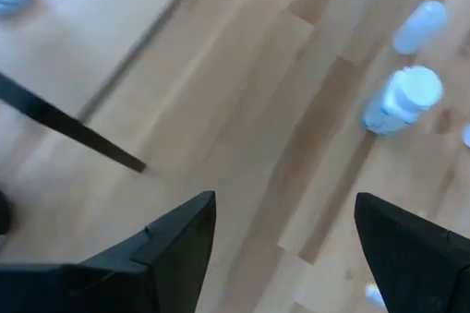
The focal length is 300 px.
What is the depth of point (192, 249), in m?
0.08
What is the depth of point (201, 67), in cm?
34.4
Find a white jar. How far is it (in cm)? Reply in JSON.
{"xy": [411, 93], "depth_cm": 26.9}
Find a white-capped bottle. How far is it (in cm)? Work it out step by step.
Pixel: (425, 22)
Edge pixels: (409, 17), (431, 39)
Span in pixels = sqrt((431 - 409)**2 + (39 - 17)**2) = 31 px
True span ~ 3.5 cm
Distance from the camera = focal length * true span / span in pixels = 300 * 3.5 / 31 = 33.9 cm
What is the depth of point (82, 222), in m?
0.30
